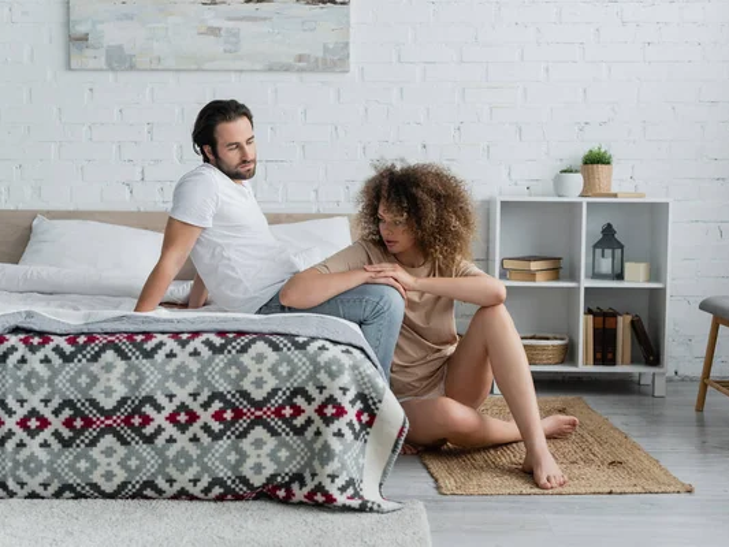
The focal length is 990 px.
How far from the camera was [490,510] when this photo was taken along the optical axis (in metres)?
2.43

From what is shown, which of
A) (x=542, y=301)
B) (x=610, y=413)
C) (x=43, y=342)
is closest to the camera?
(x=43, y=342)

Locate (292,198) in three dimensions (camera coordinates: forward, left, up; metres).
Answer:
(4.27, 0.31, 0.32)

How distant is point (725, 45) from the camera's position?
4233mm

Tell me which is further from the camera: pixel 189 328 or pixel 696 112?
pixel 696 112

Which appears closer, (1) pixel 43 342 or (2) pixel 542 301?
(1) pixel 43 342

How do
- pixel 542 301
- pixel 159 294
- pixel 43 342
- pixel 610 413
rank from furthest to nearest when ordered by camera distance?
1. pixel 542 301
2. pixel 610 413
3. pixel 159 294
4. pixel 43 342

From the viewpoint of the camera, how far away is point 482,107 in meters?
4.25

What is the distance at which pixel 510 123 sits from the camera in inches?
168

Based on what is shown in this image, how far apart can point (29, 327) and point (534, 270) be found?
2321mm

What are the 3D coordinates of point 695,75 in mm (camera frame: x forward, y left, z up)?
(4240, -1420, 848)

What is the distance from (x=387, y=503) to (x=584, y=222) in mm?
2013

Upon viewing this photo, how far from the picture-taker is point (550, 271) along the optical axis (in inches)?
161

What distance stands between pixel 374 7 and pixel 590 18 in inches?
36.4

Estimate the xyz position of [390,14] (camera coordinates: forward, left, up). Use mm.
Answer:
(4204, -111, 1106)

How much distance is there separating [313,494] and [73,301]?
1.50 meters

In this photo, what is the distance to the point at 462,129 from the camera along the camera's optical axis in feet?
14.0

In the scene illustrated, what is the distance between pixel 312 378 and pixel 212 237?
72cm

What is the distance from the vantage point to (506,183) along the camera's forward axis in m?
4.28

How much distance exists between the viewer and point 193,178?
8.85 ft

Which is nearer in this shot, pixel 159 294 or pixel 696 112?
pixel 159 294

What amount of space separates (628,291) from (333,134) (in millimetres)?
1469

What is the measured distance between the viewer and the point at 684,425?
3452 mm
